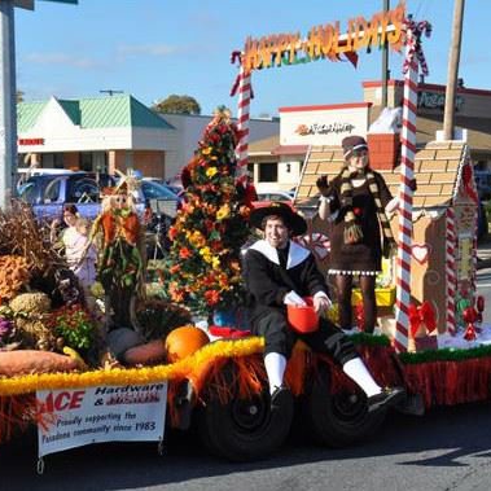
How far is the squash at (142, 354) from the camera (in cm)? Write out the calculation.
Endpoints: (123, 360), (166, 349)
Physical size ≈ 29.8 cm
Size in the image = √((166 - 123)² + (360 - 349)²) = 44 px
Focal length ≈ 920 px
Depth = focal length × physical size / size in the image = 920 × 29.8 / 44 = 623.1 cm
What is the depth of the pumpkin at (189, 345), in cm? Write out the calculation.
Endpoints: (167, 356), (208, 336)
Physical size ≈ 31.2 cm
Size in the image = √((208 - 167)² + (356 - 336)²) = 46 px
Depth = focal length × physical size / size in the image = 920 × 31.2 / 46 = 624.0 cm
